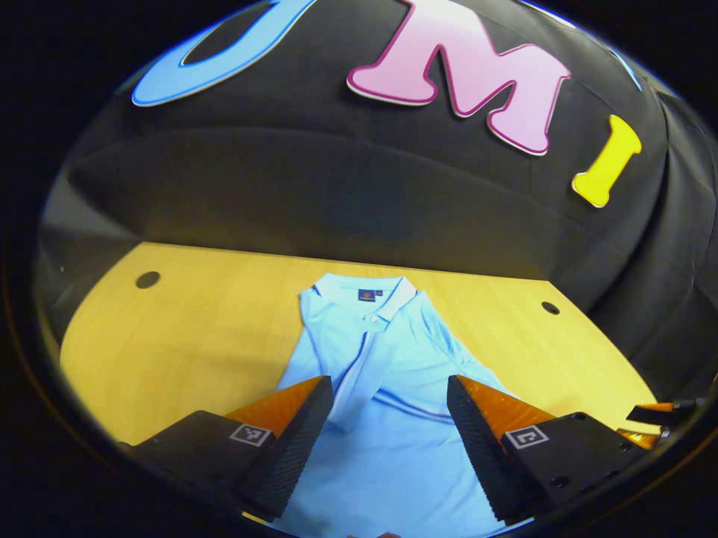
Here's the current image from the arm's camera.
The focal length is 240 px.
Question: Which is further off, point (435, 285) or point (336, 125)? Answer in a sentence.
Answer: Between point (435, 285) and point (336, 125), the greater distance from the camera belongs to point (435, 285).

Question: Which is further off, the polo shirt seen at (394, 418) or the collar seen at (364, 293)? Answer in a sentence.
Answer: Between the polo shirt seen at (394, 418) and the collar seen at (364, 293), the greater distance from the camera belongs to the collar.

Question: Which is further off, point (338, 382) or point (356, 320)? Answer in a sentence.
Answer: Between point (338, 382) and point (356, 320), the greater distance from the camera belongs to point (356, 320).

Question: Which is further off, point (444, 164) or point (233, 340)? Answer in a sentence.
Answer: Between point (444, 164) and point (233, 340), the greater distance from the camera belongs to point (444, 164).

